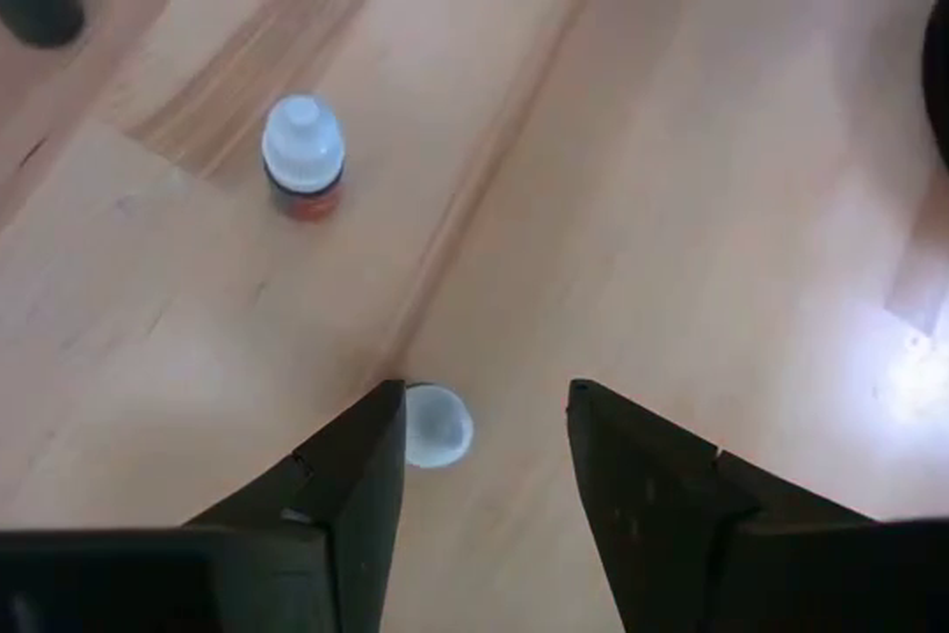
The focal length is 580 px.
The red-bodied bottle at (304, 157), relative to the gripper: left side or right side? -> left
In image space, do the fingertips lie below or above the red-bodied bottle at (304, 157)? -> below
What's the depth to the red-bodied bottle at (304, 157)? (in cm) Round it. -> 12
